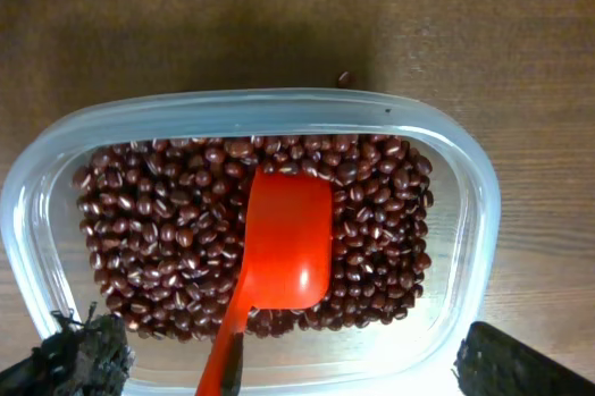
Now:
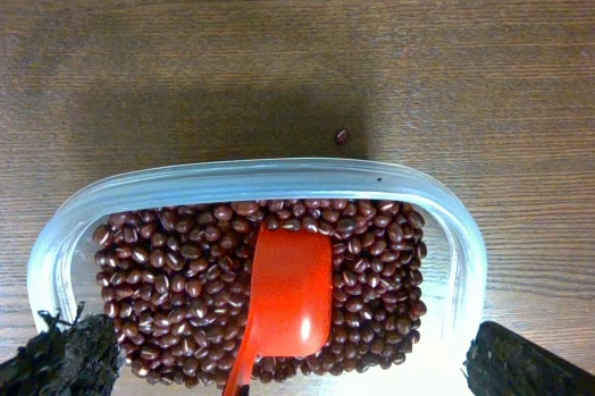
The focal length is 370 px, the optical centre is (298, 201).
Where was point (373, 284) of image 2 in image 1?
[375, 235]
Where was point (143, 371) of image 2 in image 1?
[134, 325]
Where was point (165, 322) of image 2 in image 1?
[155, 274]
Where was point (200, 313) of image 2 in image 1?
[192, 265]
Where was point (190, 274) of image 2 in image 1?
[180, 222]
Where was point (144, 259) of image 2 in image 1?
[131, 206]
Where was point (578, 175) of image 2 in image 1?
[594, 126]
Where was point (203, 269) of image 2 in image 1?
[195, 217]
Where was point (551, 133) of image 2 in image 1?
[568, 79]
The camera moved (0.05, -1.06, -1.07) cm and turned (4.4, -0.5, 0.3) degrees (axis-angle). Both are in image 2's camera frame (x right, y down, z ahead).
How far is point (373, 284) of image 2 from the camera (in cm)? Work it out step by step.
Same point in image 1: (375, 235)
Lens distortion: small
Without the rotation = (375, 235) rotated by (-4.4, 0.5, -0.3) degrees = (379, 264)
Shift in y = 264 − 284 = -20 px
Pixels from centre = 264 − 201 = 63 px
Depth = (focal length × move down − pixels from centre × move ahead) ÷ shift = (370 × (-1.06) − 63 × (-1.07)) ÷ (-20) = (-392.2 − (-67.41)) ÷ (-20) = -324.79 ÷ (-20) = 16.2 cm
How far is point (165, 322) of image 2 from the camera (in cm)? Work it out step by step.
Same point in image 1: (155, 274)
Lens distortion: small
Without the rotation = (155, 274) rotated by (-4.4, 0.5, -0.3) degrees = (157, 304)
Shift in y = 304 − 322 = -18 px
Pixels from centre = 304 − 201 = 103 px
Depth = (focal length × move down − pixels from centre × move ahead) ÷ shift = (370 × (-1.06) − 103 × (-1.07)) ÷ (-18) = (-392.2 − (-110.21)) ÷ (-18) = -281.99 ÷ (-18) = 15.7 cm
